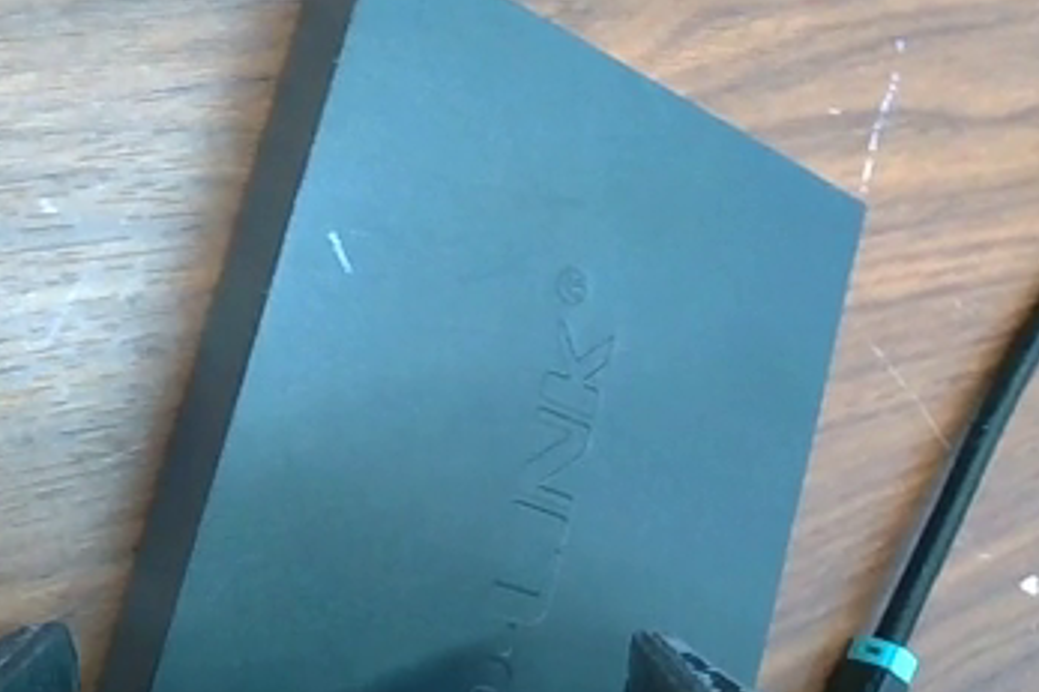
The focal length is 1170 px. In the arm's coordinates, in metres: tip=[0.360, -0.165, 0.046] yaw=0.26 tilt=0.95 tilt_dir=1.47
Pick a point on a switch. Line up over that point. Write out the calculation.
Switch: at (483, 399)
Spot straight below the gripper: (322, 649)
Gap right in the picture ≈ 0.025 m
Gap up in the picture ≈ 0.034 m
Picture right, in the arm's axes = (cos(yaw), sin(yaw)) = (cos(0.26), sin(0.26)) = (0.966, 0.257)
Picture up, in the arm's axes = (-sin(yaw), cos(yaw)) = (-0.257, 0.966)
Move = gap right · picture right + gap up · picture up = 0.025 · (0.966, 0.257) + 0.034 · (-0.257, 0.966) = (0.015, 0.039) m
Goal = tip + move = (0.360, -0.165) + (0.015, 0.039) = (0.375, -0.126) m
Distance to move = √(0.015² + 0.039²) = 0.042 m
Lined up already (within 0.02 m)? 0.042 ≥ 0.02, so no
